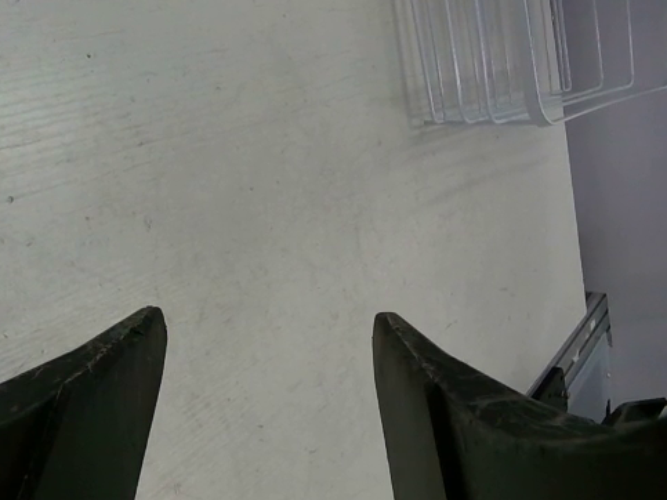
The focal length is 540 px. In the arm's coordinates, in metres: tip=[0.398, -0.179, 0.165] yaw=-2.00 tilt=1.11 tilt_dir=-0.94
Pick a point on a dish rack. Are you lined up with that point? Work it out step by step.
Dish rack: at (519, 43)
Where the gripper would land if lowered vertically: (53, 299)
Error right in the image: about 0.256 m
Error up in the image: about 0.164 m
Image right, in the arm's axes = (cos(yaw), sin(yaw)) = (cos(-2.00), sin(-2.00)) = (-0.416, -0.909)
Image up, in the arm's axes = (-sin(yaw), cos(yaw)) = (0.909, -0.416)
Move = error right * image right + error up * image up = 0.256 * (-0.416, -0.909) + 0.164 * (0.909, -0.416) = (0.043, -0.301) m
Target = tip + move = (0.398, -0.179) + (0.043, -0.301) = (0.441, -0.480) m
Distance to move = sqrt(0.043^2 + (-0.301)^2) = 0.304 m
Lined up (within 0.02 m)? 0.304 >= 0.02, so no
